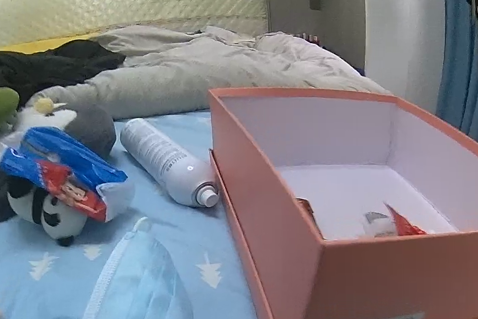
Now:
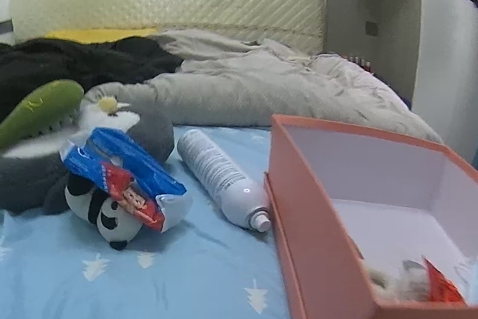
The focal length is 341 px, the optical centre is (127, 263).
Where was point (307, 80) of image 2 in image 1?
[251, 59]
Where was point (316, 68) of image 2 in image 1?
[261, 47]
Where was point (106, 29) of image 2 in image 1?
[50, 39]
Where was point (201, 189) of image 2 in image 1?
[147, 177]
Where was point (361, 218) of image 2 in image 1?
[317, 181]
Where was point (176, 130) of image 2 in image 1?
[119, 123]
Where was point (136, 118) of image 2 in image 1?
[72, 114]
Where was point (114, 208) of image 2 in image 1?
[55, 204]
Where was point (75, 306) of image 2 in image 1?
[24, 306]
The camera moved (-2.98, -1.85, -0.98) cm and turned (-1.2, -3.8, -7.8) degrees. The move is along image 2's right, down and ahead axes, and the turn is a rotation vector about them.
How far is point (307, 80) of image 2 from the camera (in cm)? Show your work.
Match in image 1: (251, 59)
Lens distortion: too large to triangulate
Estimated depth ≈ 75.4 cm
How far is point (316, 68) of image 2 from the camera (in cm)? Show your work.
Match in image 1: (261, 47)
Lens distortion: too large to triangulate
Estimated depth ≈ 96.2 cm
